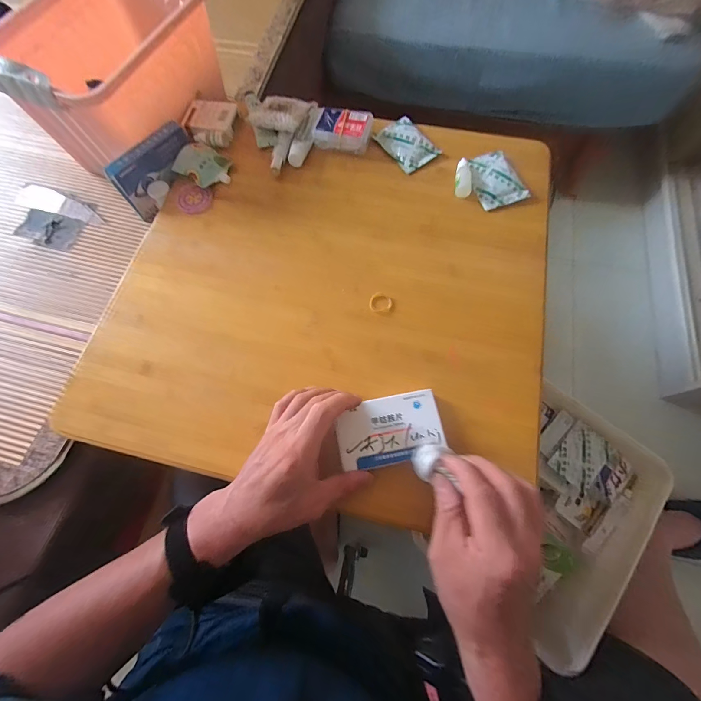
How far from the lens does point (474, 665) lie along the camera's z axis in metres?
0.254

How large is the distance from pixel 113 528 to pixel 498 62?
1.256m

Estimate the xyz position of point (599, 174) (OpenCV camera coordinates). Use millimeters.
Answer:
(862, -609, 1131)

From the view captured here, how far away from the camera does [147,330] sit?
1.392 ft

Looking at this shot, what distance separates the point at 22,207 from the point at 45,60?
0.224m

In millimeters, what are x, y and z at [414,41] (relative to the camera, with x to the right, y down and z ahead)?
(164, -795, 840)

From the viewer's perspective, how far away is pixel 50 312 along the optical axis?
1.645ft

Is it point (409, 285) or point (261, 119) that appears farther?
point (261, 119)

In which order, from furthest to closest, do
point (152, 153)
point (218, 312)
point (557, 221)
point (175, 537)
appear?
1. point (557, 221)
2. point (152, 153)
3. point (218, 312)
4. point (175, 537)

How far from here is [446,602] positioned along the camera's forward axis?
26.6 cm

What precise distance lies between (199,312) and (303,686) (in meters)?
0.401

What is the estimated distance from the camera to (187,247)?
1.519 ft

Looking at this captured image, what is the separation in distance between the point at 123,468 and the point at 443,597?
41.8 centimetres

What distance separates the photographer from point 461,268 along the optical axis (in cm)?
44.6

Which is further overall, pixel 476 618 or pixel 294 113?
pixel 294 113

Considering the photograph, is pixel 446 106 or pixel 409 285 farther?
pixel 446 106

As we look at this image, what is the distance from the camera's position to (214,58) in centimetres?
55.9

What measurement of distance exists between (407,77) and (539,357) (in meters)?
0.913

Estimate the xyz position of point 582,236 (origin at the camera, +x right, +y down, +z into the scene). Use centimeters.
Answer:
(89.2, -44.0, 125.5)

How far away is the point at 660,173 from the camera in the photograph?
102.3 cm

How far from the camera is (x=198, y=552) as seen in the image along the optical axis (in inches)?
11.04

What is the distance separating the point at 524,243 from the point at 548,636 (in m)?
0.566

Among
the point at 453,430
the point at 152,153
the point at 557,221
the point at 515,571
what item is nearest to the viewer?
the point at 515,571
